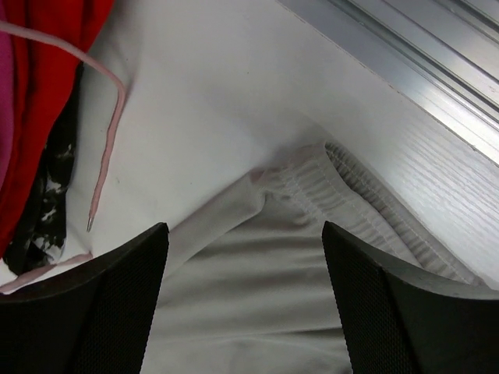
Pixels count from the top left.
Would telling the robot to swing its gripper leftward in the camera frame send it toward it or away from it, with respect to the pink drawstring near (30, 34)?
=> toward it
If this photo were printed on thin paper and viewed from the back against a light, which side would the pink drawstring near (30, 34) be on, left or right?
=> right
